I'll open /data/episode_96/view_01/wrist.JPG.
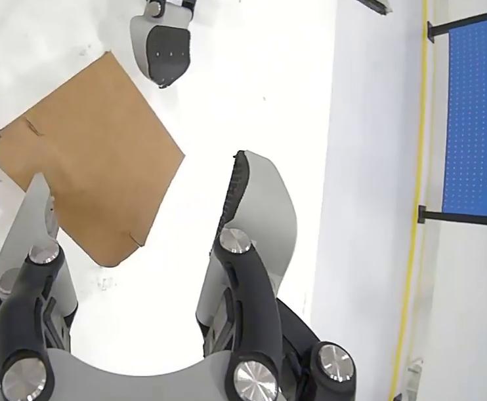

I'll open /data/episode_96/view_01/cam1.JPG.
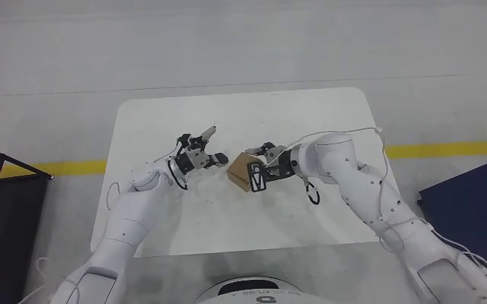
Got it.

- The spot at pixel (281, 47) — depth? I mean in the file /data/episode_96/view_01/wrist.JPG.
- About 0.40 metres from the camera.
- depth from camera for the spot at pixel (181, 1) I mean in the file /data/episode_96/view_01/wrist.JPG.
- Approximately 0.19 metres.
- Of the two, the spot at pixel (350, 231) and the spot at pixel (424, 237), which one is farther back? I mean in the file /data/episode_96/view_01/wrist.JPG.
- It would be the spot at pixel (424, 237).
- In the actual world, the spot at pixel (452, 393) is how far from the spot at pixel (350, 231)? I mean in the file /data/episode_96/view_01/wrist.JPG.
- Around 1.64 metres, point to point.
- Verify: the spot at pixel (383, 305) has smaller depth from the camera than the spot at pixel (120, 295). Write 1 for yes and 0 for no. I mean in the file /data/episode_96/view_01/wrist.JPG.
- 0
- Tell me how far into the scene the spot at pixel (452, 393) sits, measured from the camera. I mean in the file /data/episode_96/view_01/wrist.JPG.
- 2.71 metres or so.
